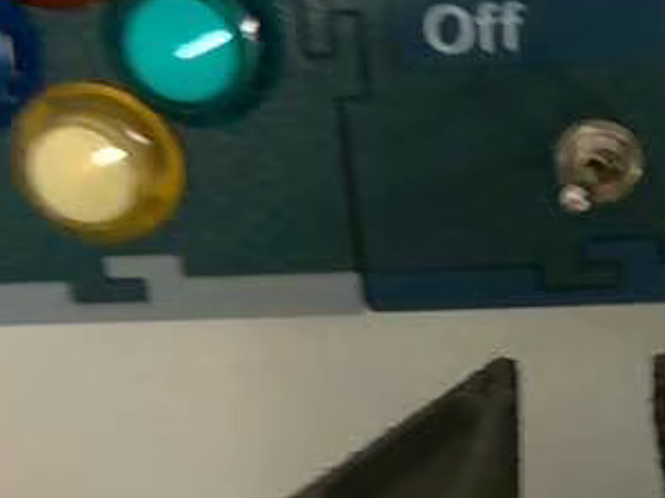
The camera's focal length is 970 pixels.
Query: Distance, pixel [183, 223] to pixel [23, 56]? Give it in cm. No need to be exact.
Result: 4
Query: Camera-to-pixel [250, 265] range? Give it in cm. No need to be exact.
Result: 21
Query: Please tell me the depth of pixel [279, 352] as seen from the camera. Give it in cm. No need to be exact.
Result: 32
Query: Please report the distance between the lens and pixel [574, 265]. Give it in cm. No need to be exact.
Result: 19
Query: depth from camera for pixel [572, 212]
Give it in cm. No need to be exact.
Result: 19
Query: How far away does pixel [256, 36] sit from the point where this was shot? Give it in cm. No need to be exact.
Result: 18
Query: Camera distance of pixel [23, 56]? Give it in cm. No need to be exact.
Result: 19
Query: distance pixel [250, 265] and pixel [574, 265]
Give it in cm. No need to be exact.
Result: 7
